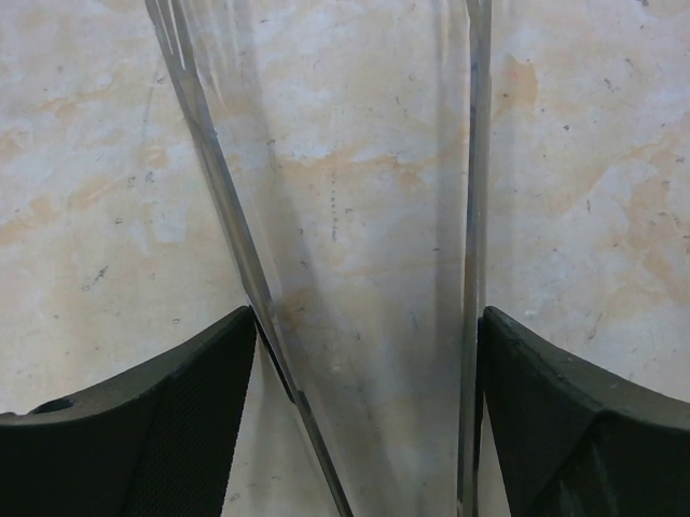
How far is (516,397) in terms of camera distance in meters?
0.108

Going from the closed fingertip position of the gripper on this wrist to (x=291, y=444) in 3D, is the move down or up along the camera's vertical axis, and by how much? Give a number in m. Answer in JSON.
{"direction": "down", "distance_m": 0.041}

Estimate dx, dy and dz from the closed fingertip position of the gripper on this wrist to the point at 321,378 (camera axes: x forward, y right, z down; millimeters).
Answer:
(4, -14, 20)

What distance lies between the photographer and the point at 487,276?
154 millimetres

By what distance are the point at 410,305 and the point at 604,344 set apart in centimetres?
6.3

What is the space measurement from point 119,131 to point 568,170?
6.49 inches

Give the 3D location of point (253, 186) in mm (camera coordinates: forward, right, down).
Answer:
(168, -32, -26)

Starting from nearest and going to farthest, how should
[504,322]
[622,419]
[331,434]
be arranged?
1. [622,419]
2. [504,322]
3. [331,434]

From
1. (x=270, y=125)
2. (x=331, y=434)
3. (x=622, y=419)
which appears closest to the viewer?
(x=622, y=419)

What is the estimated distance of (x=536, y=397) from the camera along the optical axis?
96 mm

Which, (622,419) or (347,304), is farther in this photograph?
(347,304)

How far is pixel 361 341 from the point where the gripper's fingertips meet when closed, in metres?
0.010

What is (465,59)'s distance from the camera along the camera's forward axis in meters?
0.169

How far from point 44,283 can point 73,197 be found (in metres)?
0.033

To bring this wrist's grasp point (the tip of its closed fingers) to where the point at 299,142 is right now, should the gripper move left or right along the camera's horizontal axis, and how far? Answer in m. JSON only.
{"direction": "left", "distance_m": 0.023}

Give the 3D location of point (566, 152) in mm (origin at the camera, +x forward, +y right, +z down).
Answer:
(158, 77, -37)

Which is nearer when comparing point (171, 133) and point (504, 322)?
point (504, 322)

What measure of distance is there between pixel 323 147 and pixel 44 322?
0.383 ft

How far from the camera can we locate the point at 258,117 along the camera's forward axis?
0.569 feet

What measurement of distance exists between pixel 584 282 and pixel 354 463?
95 millimetres

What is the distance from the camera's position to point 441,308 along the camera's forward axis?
0.153m

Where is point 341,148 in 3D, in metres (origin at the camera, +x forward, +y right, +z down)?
(0.168, -0.001, -0.040)

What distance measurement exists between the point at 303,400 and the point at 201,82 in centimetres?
12.3

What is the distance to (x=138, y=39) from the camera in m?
0.185

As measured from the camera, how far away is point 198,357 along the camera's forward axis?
10.2cm

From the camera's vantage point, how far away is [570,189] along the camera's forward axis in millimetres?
156

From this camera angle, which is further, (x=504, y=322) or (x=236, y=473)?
(x=236, y=473)
